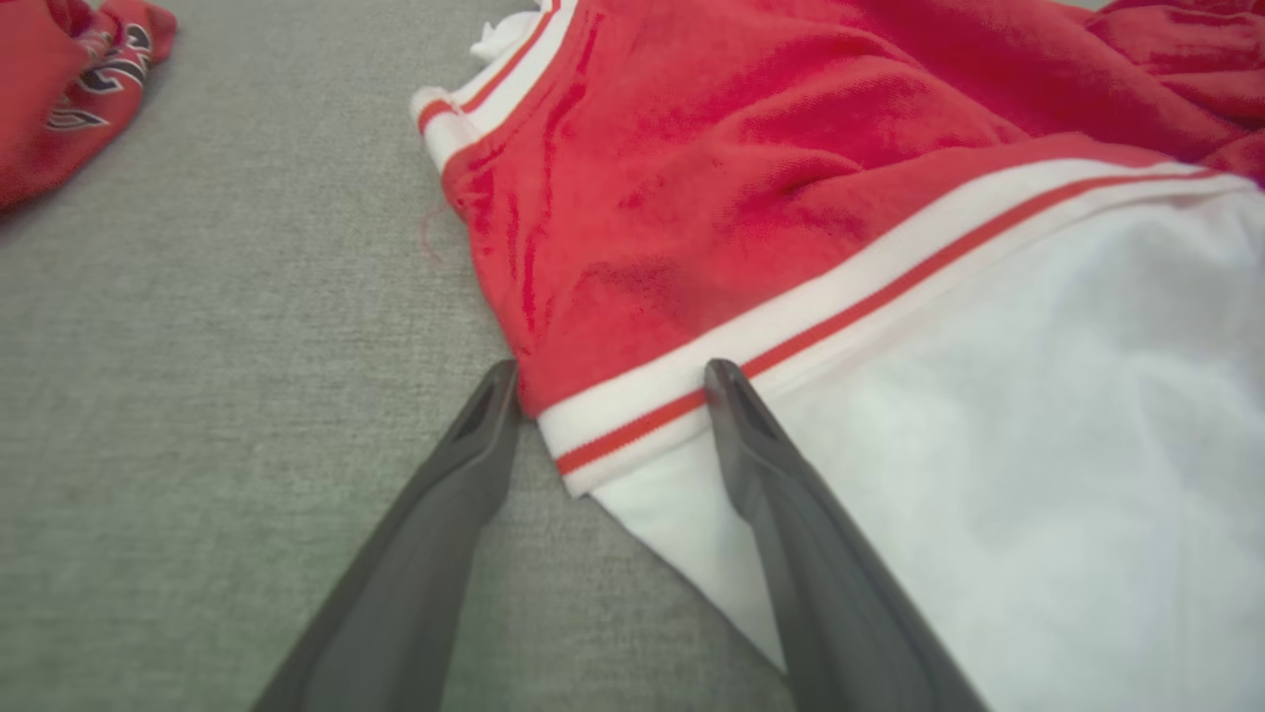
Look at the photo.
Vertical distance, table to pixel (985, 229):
22 mm
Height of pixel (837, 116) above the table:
18 mm
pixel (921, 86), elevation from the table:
23 mm
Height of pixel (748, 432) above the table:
15 mm
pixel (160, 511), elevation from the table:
0 mm
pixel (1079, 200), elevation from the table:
27 mm
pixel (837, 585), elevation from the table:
27 mm
